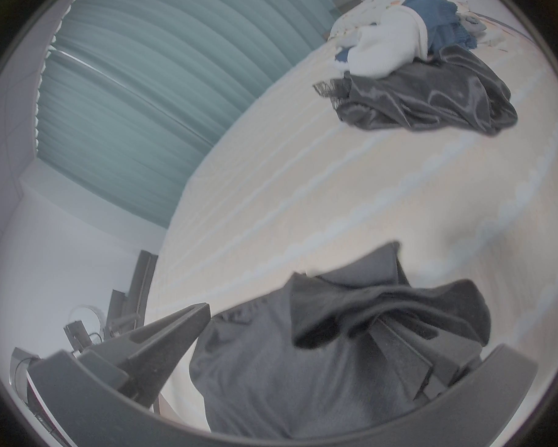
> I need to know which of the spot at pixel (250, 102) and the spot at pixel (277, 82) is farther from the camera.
The spot at pixel (250, 102) is more distant.
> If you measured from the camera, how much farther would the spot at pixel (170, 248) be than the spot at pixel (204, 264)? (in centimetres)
35.7 cm more distance.
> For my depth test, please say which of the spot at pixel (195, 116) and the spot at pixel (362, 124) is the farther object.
The spot at pixel (195, 116), by depth.
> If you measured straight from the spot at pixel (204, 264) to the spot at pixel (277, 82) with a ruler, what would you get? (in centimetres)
Around 98.4 cm.
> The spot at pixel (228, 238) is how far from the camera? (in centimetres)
About 30.4 cm.
